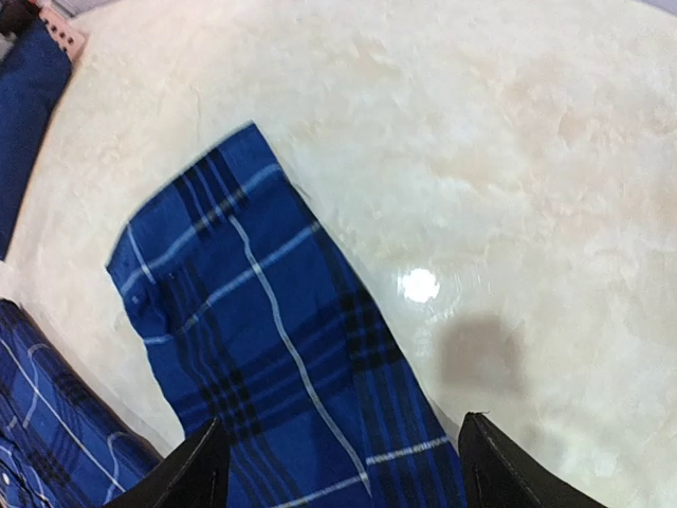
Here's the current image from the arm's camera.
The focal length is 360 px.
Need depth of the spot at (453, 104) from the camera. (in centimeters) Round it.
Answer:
18 centimeters.
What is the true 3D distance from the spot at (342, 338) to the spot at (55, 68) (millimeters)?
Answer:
449 millimeters.
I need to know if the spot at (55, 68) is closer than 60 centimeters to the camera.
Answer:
Yes.
